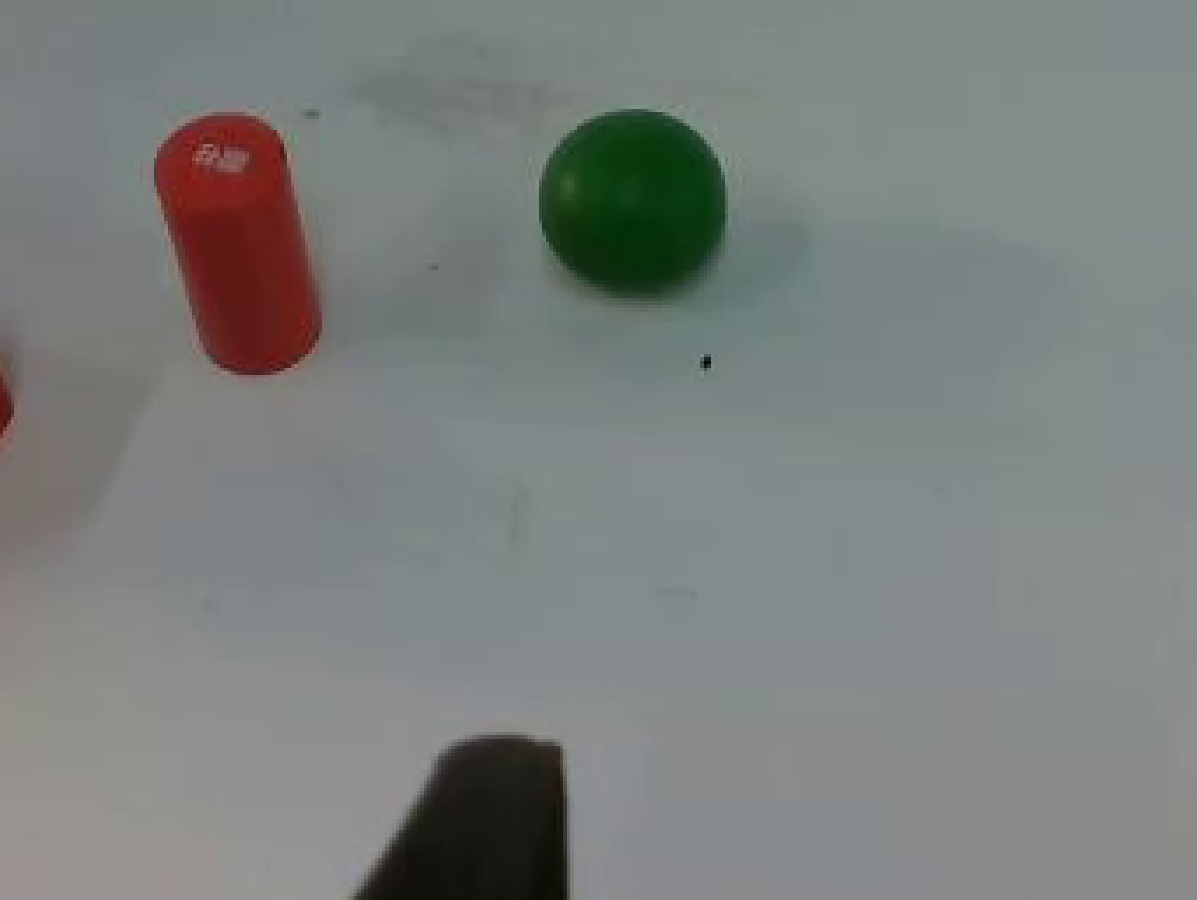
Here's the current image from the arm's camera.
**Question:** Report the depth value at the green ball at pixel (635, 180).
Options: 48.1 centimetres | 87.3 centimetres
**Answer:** 48.1 centimetres

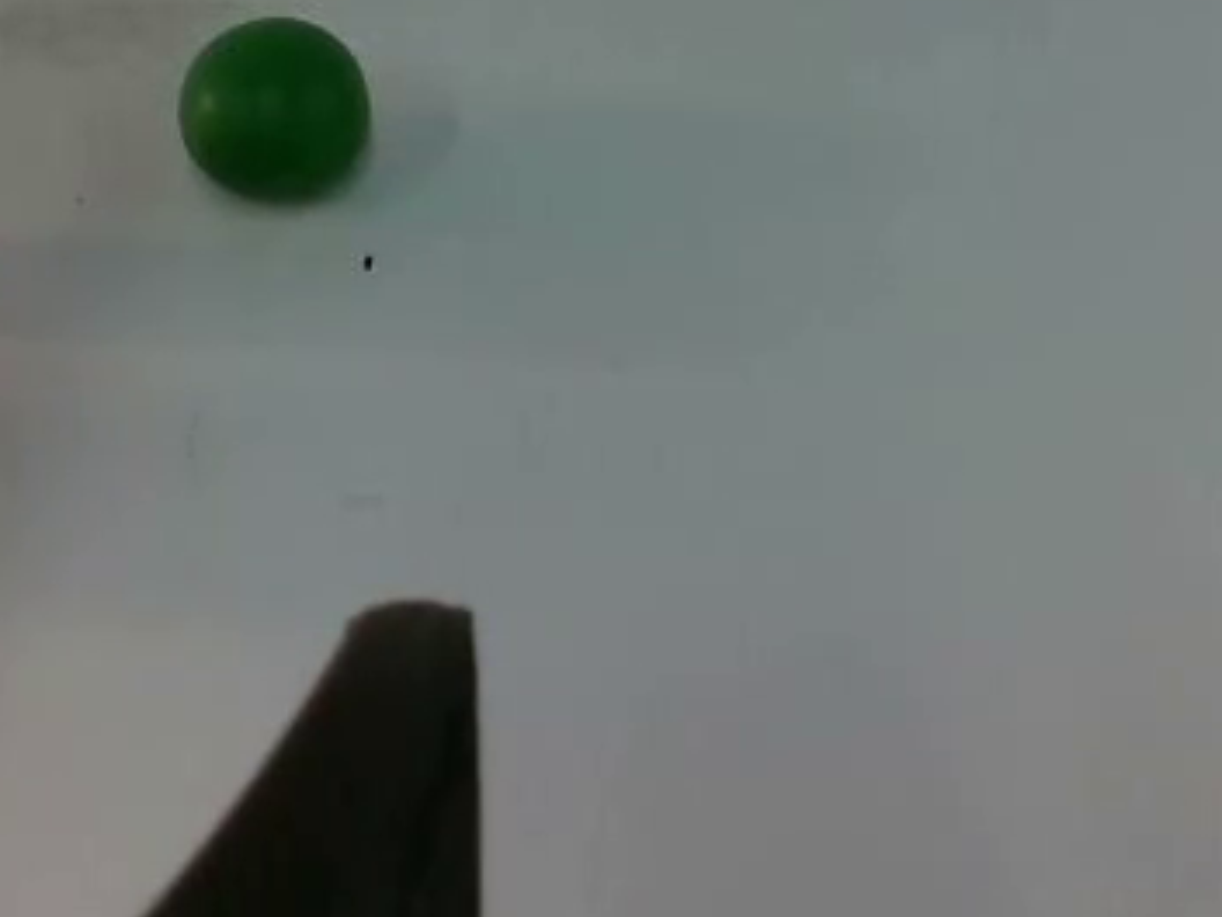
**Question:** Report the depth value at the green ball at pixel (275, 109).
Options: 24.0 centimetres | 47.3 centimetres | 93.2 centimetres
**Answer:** 47.3 centimetres

